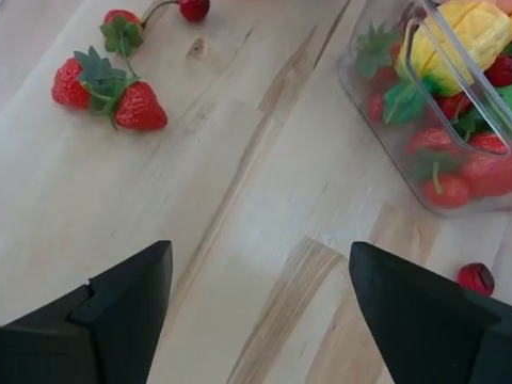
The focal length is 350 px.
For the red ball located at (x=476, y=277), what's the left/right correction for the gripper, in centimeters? Right 15.0 centimeters.
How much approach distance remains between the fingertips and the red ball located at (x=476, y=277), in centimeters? 9.6 centimeters.
